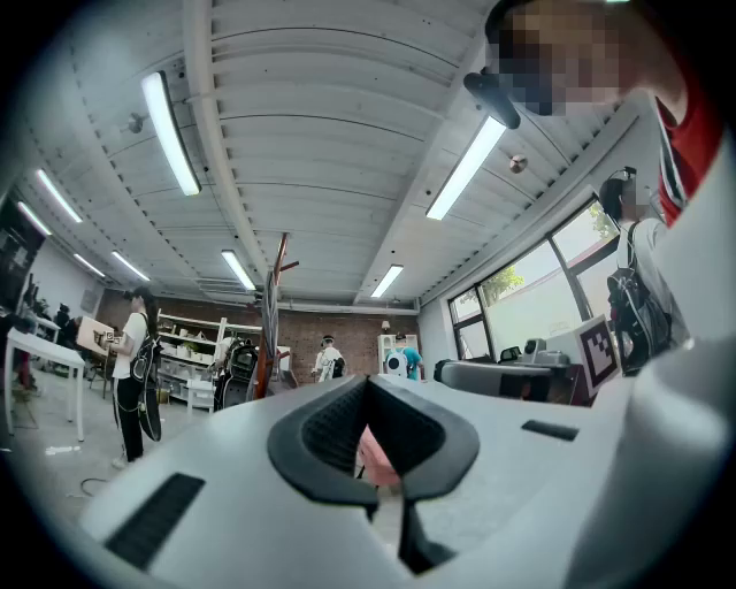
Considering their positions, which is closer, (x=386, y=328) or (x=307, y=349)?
(x=307, y=349)

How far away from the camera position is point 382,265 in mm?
3223

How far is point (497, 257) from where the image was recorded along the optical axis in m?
2.57

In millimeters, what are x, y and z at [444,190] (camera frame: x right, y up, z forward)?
(723, 979, 1433)

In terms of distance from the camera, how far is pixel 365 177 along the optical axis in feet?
5.39

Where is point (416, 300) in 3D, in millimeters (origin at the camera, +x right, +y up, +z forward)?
(1363, -216, 4773)

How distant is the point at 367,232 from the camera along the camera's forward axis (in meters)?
2.44

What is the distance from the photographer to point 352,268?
3333 mm

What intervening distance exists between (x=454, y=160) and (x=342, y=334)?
13.381 ft

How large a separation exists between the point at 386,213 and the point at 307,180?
104.0 cm

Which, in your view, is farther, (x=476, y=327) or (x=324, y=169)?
(x=476, y=327)

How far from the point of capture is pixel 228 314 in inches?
154.68

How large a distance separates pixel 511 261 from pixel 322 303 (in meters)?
4.29

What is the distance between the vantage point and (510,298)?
2.67m

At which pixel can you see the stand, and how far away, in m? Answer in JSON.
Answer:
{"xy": [270, 316], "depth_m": 0.570}

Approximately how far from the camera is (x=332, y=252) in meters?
2.83

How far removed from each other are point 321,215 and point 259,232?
1.03 metres

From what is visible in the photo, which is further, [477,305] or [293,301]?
[293,301]
